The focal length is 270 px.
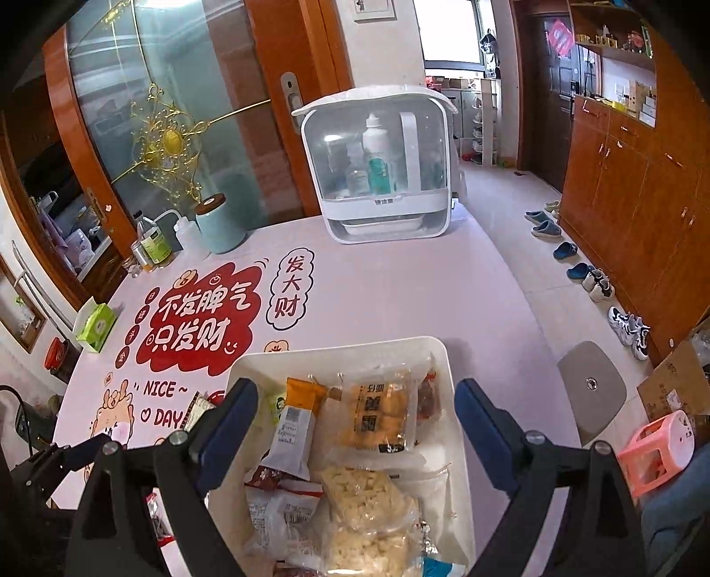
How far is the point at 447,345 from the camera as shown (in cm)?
36.1

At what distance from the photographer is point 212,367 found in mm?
403

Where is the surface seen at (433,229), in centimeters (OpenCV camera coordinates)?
(15.5, -15.1, 51.0)

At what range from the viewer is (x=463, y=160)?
103.33 inches

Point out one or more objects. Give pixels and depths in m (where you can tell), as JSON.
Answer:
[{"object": "orange-and-grey bar", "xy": [295, 422], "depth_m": 0.278}, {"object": "loose cream packet", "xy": [198, 411]}, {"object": "grey stool", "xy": [590, 386]}, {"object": "pink stool", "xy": [657, 453]}, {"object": "white tray", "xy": [337, 351], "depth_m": 0.288}]

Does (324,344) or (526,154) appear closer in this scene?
(324,344)

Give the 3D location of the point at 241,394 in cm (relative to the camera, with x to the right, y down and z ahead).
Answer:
(-4.5, 3.5, 9.7)

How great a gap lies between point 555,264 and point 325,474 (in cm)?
176.0

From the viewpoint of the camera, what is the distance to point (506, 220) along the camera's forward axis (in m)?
1.72

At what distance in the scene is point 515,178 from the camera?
2.18 metres

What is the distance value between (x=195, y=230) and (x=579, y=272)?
6.249 ft

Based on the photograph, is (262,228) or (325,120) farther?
(262,228)

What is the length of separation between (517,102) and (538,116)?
0.26 metres

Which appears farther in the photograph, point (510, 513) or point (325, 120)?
point (325, 120)

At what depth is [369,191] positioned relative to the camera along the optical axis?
1.548 ft

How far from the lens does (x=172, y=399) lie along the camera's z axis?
0.37m

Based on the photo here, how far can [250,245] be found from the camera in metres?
0.64

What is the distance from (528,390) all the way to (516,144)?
308.0 centimetres
